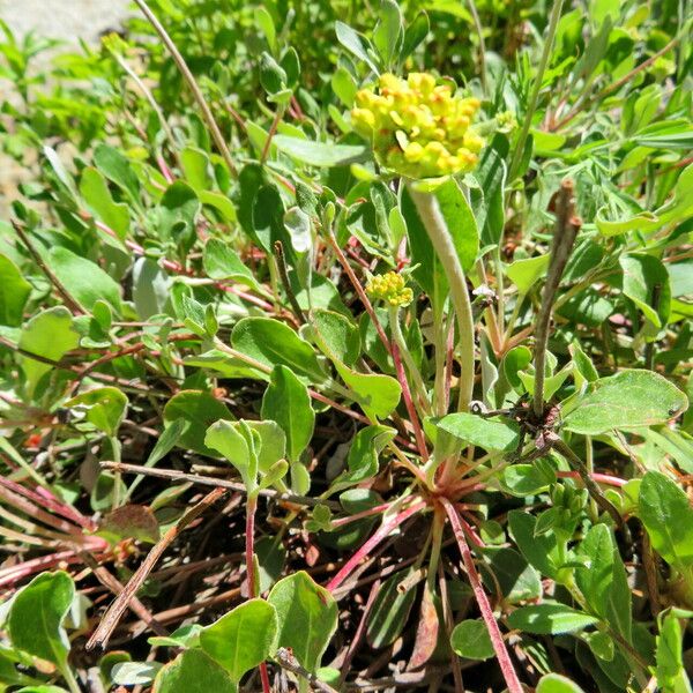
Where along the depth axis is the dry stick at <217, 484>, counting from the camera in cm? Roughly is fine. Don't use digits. twenty-nine centimetres
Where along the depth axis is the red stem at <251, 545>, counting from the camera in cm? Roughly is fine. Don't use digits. twenty-seven centimetres
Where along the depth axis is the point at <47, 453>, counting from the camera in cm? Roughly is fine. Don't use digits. thirty-seven centimetres
